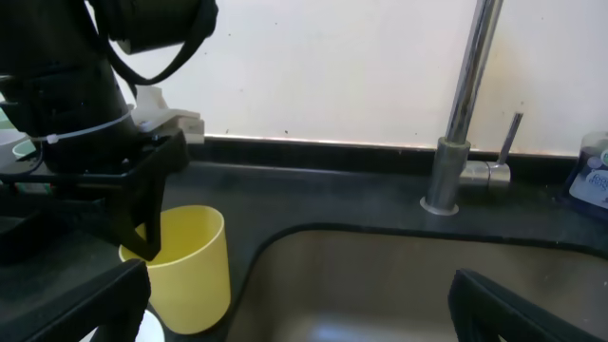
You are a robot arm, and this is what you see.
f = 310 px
To bring the fingertips to the yellow cup at (190, 271), the gripper must move 7.7 centimeters left, 8.2 centimeters down and 7.7 centimeters forward.
